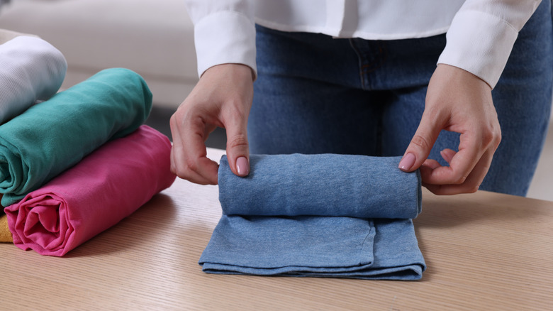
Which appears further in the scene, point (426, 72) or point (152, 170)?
point (426, 72)

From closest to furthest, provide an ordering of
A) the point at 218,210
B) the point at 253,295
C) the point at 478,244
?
1. the point at 253,295
2. the point at 478,244
3. the point at 218,210

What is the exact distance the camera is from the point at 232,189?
0.56 metres

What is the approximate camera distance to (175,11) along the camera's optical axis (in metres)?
1.94

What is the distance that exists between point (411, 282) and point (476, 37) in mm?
311

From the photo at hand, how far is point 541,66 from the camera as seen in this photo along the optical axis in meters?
0.76

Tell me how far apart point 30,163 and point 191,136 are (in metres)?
0.18

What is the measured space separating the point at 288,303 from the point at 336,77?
476 mm

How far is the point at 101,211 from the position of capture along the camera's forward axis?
561mm

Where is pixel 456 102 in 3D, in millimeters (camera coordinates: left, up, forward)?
(-204, 60, 561)

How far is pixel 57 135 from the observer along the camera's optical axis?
559 mm

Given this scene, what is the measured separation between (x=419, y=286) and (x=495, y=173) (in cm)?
41

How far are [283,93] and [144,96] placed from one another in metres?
0.26

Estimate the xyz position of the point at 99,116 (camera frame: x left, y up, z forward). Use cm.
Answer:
(22, 5, 62)

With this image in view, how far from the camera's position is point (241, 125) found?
60cm

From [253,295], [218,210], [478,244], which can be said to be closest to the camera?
[253,295]

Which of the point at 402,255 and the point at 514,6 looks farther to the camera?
the point at 514,6

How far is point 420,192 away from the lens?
567mm

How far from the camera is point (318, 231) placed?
0.56 meters

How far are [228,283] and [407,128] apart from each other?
48 centimetres

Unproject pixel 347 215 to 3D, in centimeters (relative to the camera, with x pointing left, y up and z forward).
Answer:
(-8, -7, 57)

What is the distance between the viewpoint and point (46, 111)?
22.7 inches
